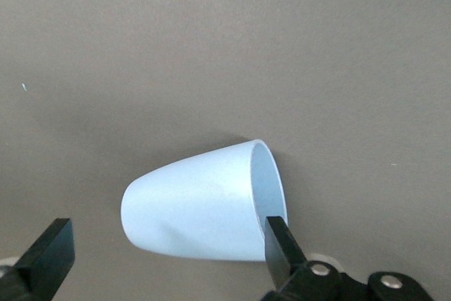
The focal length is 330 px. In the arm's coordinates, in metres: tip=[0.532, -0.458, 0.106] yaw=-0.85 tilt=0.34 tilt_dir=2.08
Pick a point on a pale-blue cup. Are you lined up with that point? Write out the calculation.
Pale-blue cup: pixel (201, 204)
Spot straight below the gripper: (193, 216)
Offset right in the image ≈ 0.005 m
Offset up in the image ≈ 0.007 m
Image right, in the arm's axes = (cos(yaw), sin(yaw)) = (cos(-0.85), sin(-0.85)) = (0.660, -0.751)
Image up, in the arm's axes = (-sin(yaw), cos(yaw)) = (0.751, 0.660)
Move = offset right × image right + offset up × image up = 0.005 × (0.660, -0.751) + 0.007 × (0.751, 0.660) = (0.009, 0.001) m
Goal = tip + move = (0.532, -0.458) + (0.009, 0.001) = (0.541, -0.457) m
Distance to move = √(0.009² + 0.001²) = 0.009 m
Lined up (within 0.02 m)? 0.009 < 0.02, so yes
